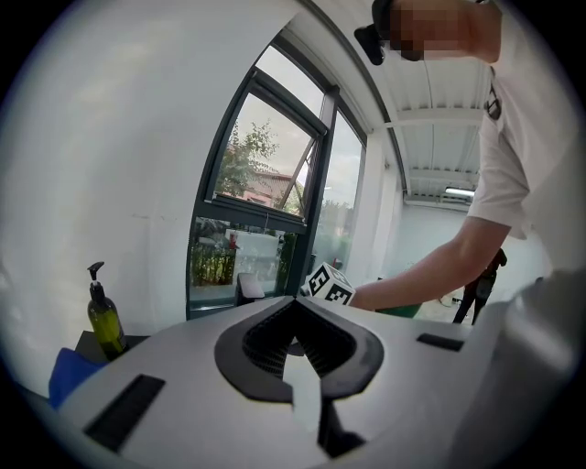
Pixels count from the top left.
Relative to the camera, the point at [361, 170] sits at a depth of 6 ft.
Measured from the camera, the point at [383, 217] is 7 ft away.
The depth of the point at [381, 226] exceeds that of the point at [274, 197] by 4 ft.
